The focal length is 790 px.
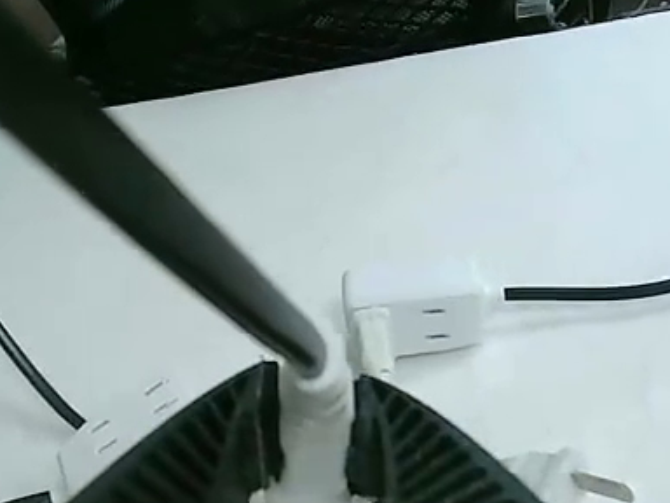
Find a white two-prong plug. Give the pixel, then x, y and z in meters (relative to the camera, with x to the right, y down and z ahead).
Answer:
(316,421), at (-0.003, 0.026, 0.121)

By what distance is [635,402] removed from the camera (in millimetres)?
255

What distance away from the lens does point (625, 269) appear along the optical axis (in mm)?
295

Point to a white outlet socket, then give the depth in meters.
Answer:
(421, 316), 0.276 meters

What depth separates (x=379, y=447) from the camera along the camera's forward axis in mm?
116

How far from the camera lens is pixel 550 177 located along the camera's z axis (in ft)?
1.122

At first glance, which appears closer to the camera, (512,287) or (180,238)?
(180,238)

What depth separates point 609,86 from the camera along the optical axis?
37.6 centimetres

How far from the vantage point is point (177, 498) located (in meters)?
0.098

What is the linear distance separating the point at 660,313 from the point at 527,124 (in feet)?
0.414

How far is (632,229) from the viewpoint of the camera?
308 mm

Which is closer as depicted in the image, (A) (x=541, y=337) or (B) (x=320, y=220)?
(A) (x=541, y=337)

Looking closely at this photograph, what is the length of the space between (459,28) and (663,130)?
0.296 metres

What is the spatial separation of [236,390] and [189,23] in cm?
60.3

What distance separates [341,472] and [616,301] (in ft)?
0.617

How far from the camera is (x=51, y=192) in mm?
439

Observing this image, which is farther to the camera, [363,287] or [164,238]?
[363,287]

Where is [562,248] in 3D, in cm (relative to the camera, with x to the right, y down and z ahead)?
(8.9, -0.1, 31.1)

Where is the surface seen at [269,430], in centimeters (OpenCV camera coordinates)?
(-1.0, 2.8, 12.3)
